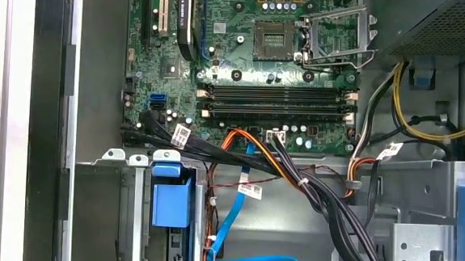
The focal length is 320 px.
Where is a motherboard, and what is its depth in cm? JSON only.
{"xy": [250, 48], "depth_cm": 34.0}
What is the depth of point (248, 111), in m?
0.326
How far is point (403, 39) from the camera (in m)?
0.268
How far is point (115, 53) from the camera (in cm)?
31.0
